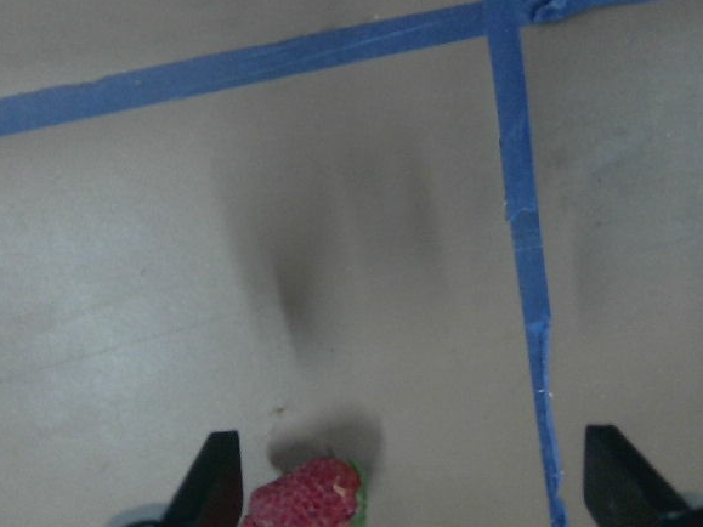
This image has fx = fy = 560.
The forward distance from the fingertips along the gripper's axis to the strawberry at (319, 496) is 1 cm.
I need to move sideways to line up with the strawberry at (319, 496), and the move is 3 cm left.
